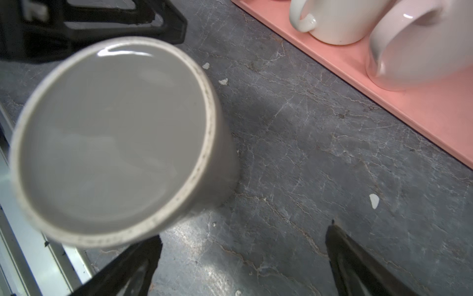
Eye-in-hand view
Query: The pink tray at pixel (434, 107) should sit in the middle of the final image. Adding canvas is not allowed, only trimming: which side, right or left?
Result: left
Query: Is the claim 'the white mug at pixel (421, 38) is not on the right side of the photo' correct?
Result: no
